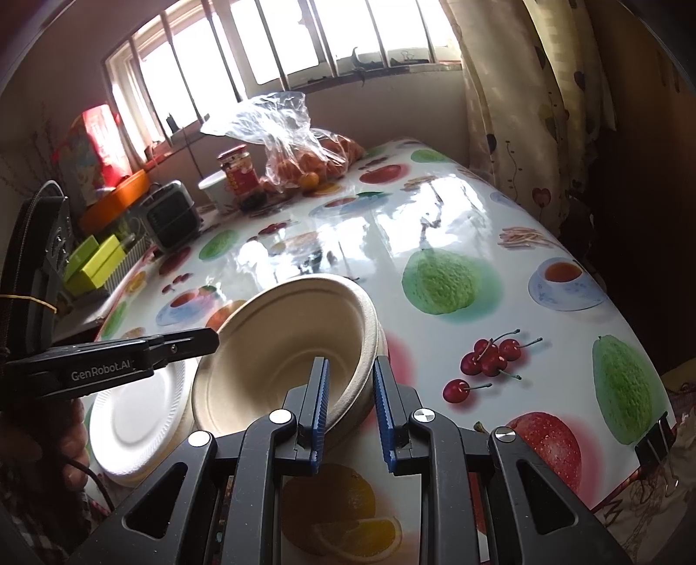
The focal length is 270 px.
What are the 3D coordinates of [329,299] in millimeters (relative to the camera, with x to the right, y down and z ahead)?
(-12, 3, 182)

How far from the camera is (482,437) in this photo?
0.231 feet

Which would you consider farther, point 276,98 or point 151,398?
point 276,98

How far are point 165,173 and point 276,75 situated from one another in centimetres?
47.3

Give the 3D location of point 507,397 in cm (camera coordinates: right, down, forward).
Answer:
(10.6, 6.8, 14.5)

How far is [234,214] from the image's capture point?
524mm

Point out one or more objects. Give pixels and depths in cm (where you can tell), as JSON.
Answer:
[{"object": "plate", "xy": [139, 417], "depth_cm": 20.2}, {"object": "bowl", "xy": [283, 348], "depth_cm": 19.6}, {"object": "binder clip", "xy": [653, 443]}]

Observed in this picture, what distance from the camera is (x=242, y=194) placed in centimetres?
48.4

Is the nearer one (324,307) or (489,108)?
(324,307)

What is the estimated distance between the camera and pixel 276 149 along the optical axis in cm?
47.4

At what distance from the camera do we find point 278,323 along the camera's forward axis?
0.196m

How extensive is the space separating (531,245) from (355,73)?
0.648 metres

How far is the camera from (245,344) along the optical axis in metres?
0.188

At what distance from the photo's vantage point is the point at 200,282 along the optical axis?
35.6 centimetres

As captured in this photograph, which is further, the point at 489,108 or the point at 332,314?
the point at 489,108

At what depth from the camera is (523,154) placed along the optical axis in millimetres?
390

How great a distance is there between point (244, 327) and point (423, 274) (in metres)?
0.167

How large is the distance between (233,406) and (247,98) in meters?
0.838
